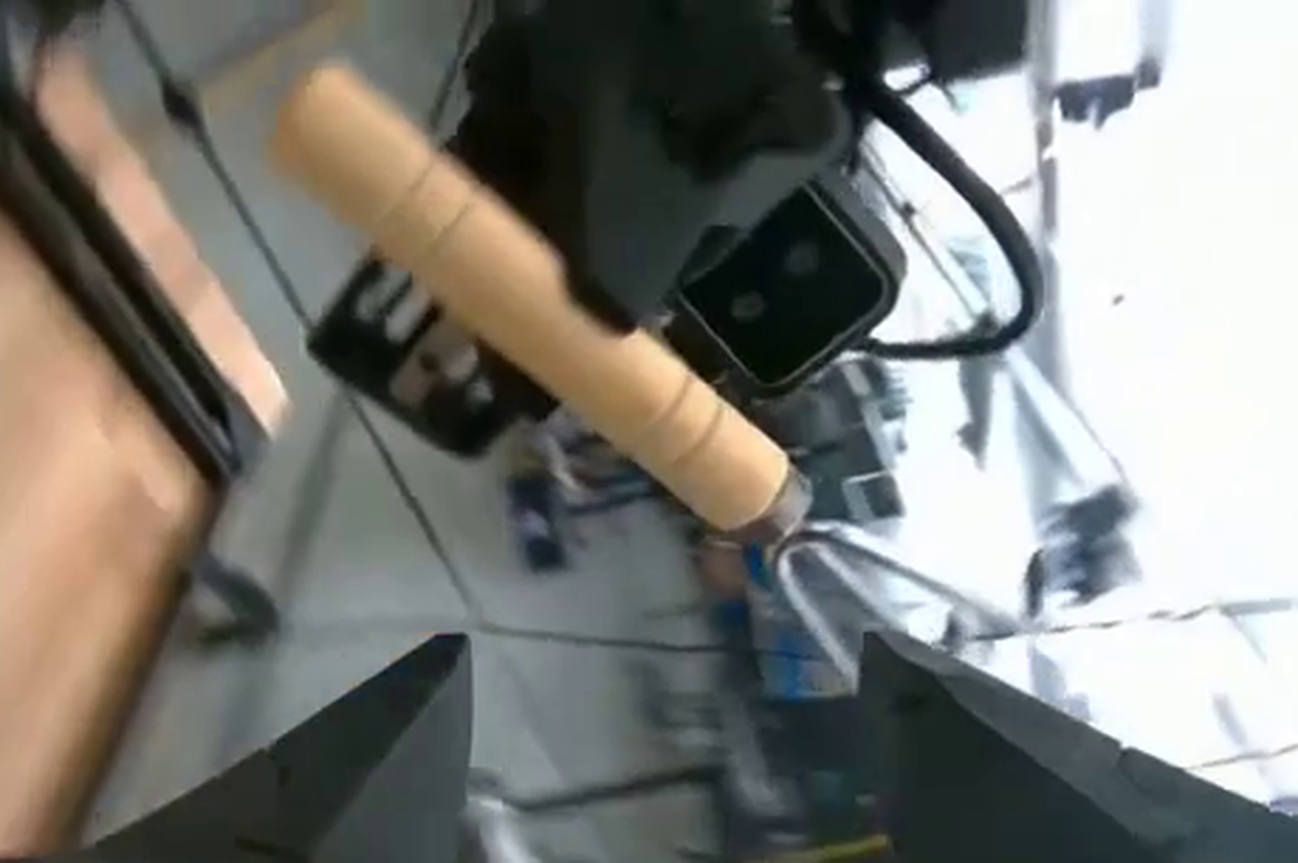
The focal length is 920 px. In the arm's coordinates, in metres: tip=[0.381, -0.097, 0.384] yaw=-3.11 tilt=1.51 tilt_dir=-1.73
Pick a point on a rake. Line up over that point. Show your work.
Rake: pixel (534, 283)
Spot straight below the gripper: left of the picture
Offset right in the picture ~ -0.035 m (as if seen from straight overhead; perspective puts the point's pixel right of the landing spot)
Offset up in the picture ~ 0.048 m
Picture right, in the arm's axes = (cos(yaw), sin(yaw)) = (cos(-3.11), sin(-3.11)) = (-1.000, -0.032)
Picture up, in the arm's axes = (-sin(yaw), cos(yaw)) = (0.032, -1.000)
Move = offset right * picture right + offset up * picture up = -0.035 * (-1.000, -0.032) + 0.048 * (0.032, -1.000) = (0.037, -0.047) m
Goal = tip + move = (0.381, -0.097) + (0.037, -0.047) = (0.418, -0.144) m
Length of the move = sqrt(0.037**2 + (-0.047)**2) = 0.060 m
Already lined up (within 0.02 m)? 0.060 >= 0.02, so no
